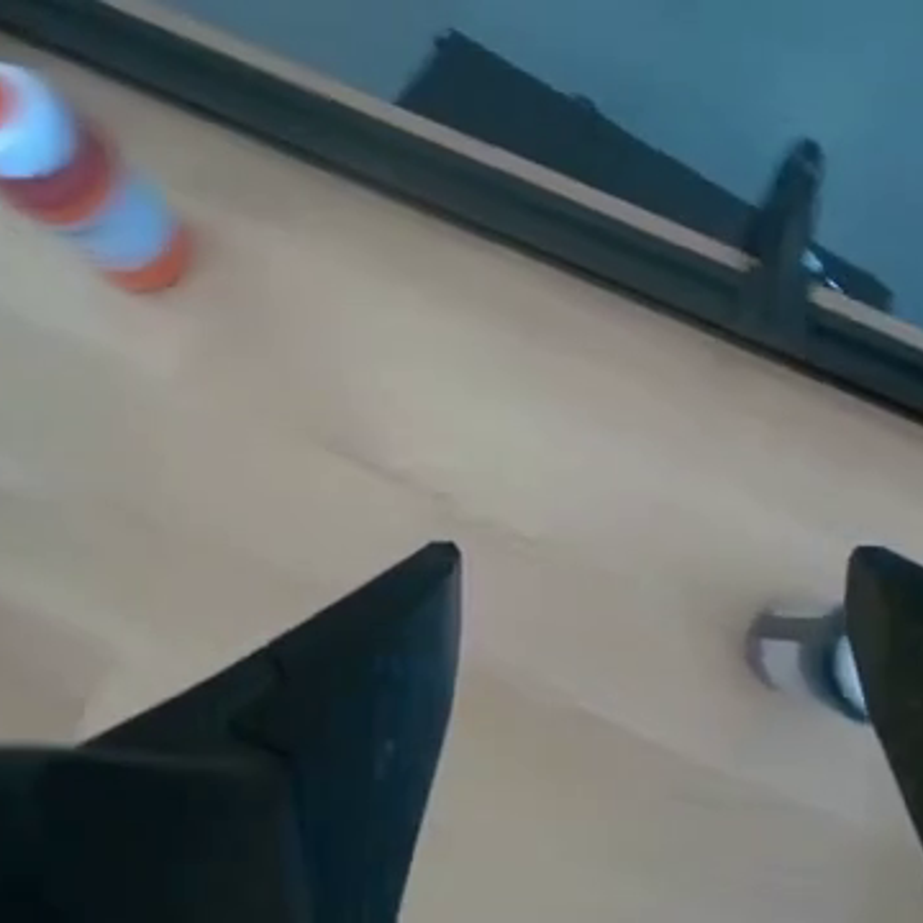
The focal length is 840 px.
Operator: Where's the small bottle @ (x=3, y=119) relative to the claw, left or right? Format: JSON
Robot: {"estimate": "left"}
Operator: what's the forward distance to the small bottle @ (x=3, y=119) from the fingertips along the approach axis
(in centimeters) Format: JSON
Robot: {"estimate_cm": 15.1}
